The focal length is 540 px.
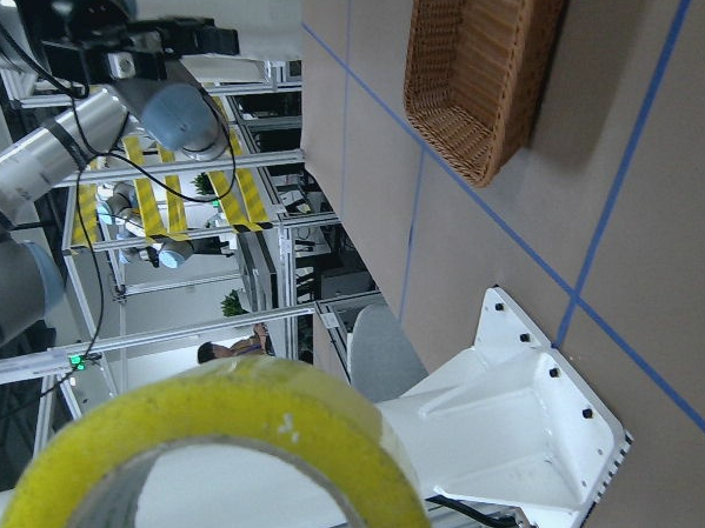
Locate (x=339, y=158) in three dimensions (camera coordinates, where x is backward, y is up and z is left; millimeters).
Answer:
(-1381, 269, 33)

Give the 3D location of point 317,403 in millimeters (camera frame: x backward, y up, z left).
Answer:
(-134, -34, 9)

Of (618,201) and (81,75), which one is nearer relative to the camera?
(81,75)

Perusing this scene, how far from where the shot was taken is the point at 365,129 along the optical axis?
1.159 m

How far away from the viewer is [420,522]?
0.131 meters

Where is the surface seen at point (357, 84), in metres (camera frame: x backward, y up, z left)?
(-1.170, 0.388, -0.010)

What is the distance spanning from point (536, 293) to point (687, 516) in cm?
27.7

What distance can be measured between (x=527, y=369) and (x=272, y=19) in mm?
1796

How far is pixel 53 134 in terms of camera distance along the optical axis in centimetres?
87.1

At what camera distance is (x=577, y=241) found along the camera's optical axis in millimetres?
585

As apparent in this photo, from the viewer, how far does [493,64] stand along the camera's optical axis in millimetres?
665

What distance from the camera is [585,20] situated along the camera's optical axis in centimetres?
52.4

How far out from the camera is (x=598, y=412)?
1.872ft

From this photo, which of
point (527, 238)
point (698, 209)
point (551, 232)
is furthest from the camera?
point (527, 238)

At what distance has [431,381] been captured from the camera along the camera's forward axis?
29.58 inches

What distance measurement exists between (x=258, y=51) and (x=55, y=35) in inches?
68.36

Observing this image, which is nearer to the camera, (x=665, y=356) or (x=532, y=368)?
(x=665, y=356)

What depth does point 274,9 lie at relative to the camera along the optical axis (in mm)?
2007

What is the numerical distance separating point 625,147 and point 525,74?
125mm

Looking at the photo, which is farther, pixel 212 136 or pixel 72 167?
pixel 72 167

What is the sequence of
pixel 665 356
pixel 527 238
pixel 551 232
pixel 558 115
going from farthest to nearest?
pixel 527 238
pixel 551 232
pixel 558 115
pixel 665 356

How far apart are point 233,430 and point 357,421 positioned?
3.1cm

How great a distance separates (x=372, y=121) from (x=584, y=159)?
619 mm
